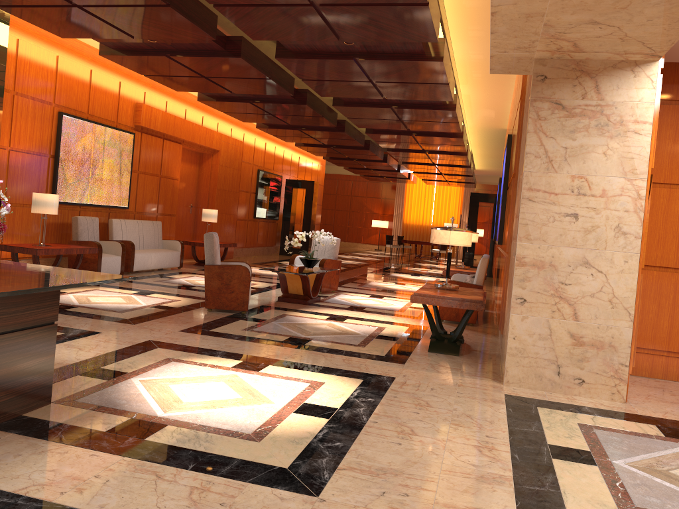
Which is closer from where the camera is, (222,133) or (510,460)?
(510,460)

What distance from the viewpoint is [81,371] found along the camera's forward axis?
13.9ft

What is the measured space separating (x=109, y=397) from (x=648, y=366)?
16.0ft

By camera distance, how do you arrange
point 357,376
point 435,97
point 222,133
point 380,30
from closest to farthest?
point 357,376 → point 380,30 → point 435,97 → point 222,133

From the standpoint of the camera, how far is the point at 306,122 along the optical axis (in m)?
12.4

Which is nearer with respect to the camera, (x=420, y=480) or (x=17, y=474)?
(x=17, y=474)

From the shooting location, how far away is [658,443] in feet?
12.4

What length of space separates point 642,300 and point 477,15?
14.3 ft

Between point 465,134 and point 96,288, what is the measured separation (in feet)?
28.3

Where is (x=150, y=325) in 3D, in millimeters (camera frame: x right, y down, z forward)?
(-1945, 977, 6059)

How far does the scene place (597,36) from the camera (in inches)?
166

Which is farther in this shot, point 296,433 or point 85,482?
point 296,433

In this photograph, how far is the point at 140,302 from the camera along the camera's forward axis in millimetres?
7442

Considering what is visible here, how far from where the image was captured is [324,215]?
30.9 metres

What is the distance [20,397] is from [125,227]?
7788mm

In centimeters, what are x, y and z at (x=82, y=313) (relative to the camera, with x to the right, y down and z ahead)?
(-278, 90, 637)

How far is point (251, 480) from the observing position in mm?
2741

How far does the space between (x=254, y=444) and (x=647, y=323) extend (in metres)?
4.25

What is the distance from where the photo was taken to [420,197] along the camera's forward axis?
29531 mm

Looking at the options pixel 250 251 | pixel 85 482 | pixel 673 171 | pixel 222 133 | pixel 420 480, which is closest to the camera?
pixel 85 482

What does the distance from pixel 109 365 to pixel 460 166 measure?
1528 centimetres

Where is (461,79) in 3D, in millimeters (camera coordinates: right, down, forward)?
(2353, -2909, 11303)

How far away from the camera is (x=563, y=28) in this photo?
13.5ft
